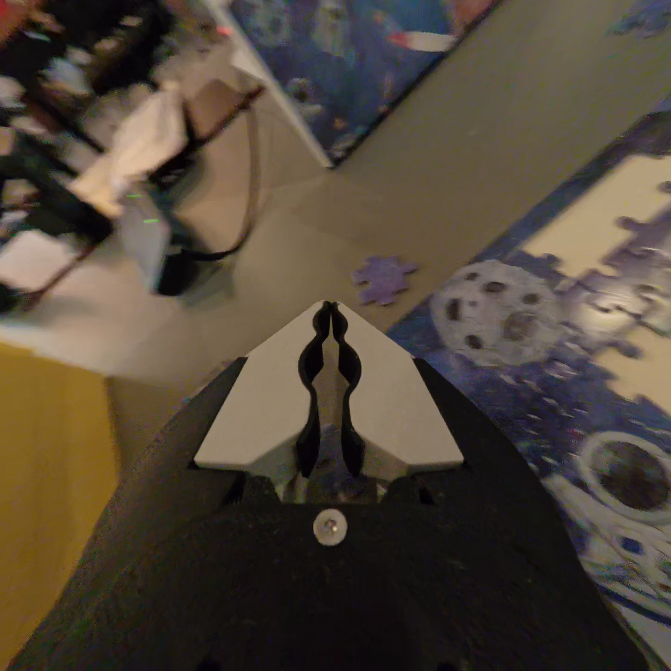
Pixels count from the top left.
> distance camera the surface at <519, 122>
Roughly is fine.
19 cm
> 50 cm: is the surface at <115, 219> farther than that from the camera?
no
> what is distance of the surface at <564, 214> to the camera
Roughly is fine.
16 cm
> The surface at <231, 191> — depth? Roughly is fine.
28 cm
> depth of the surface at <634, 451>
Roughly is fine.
11 cm
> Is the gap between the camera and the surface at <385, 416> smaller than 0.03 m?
no
